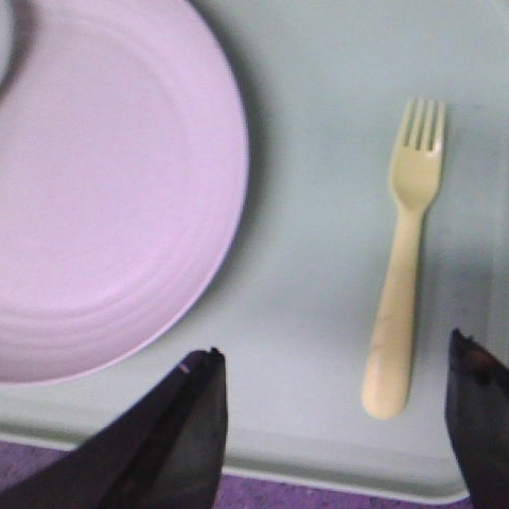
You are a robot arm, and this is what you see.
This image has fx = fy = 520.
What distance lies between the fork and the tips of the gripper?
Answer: 15.8cm.
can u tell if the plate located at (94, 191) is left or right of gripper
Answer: Left.
